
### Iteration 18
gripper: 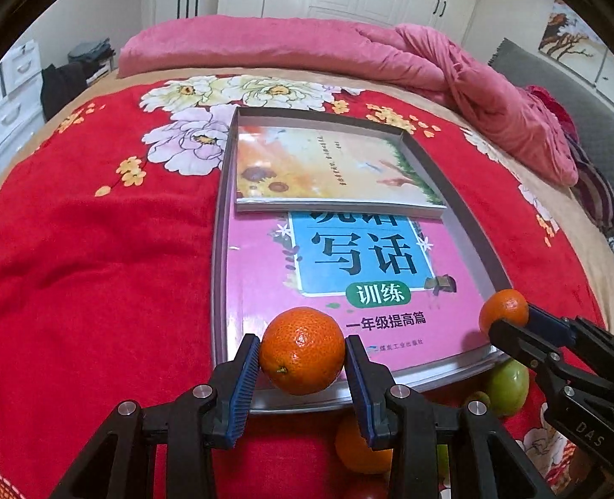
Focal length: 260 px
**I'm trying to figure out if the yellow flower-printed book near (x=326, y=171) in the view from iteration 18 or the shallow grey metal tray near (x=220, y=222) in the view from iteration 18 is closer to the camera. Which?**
shallow grey metal tray

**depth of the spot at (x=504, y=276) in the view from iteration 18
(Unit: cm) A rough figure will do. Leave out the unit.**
18


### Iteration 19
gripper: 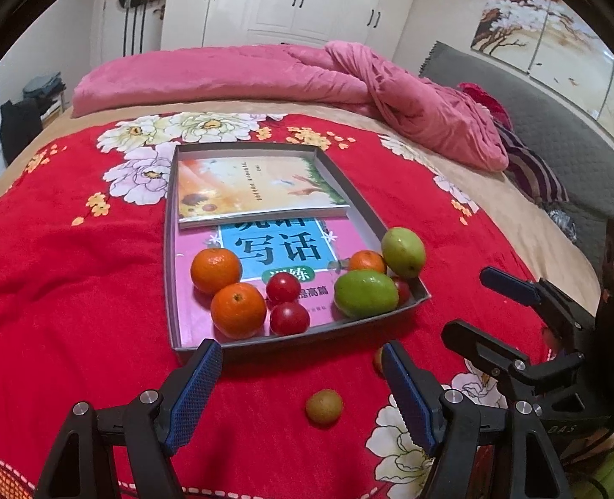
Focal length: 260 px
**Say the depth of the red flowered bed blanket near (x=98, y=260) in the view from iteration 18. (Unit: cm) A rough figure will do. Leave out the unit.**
16


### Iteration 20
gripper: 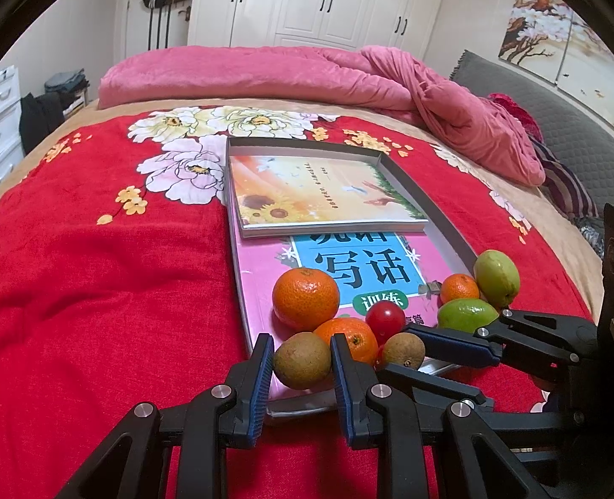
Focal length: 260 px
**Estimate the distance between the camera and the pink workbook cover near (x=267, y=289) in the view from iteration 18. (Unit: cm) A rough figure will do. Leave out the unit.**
16

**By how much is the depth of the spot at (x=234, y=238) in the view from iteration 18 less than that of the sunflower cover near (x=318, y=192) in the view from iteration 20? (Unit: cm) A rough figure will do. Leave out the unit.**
9

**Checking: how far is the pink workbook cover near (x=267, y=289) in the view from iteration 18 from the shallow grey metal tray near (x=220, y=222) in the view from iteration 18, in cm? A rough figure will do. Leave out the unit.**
5

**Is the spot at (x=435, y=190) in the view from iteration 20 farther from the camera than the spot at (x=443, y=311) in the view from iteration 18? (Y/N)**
Y.

